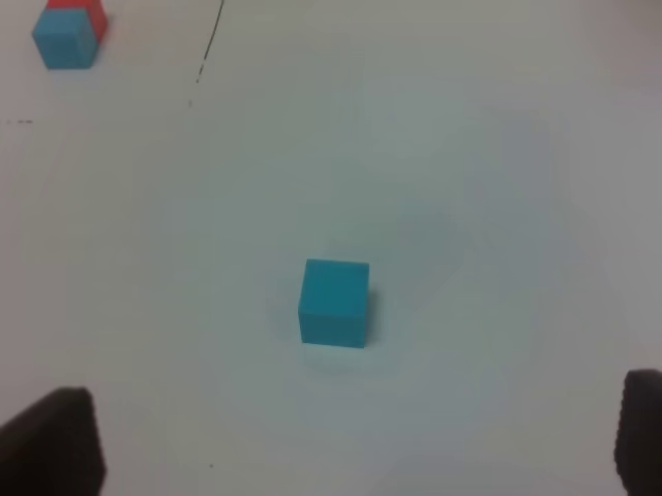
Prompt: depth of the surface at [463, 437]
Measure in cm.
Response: 37.8 cm

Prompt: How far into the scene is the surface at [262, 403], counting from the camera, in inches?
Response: 15.7 in

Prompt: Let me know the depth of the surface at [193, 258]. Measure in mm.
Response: 476 mm

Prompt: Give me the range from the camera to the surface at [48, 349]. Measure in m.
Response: 0.431 m

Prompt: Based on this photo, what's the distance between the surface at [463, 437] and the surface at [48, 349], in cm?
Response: 28.2 cm

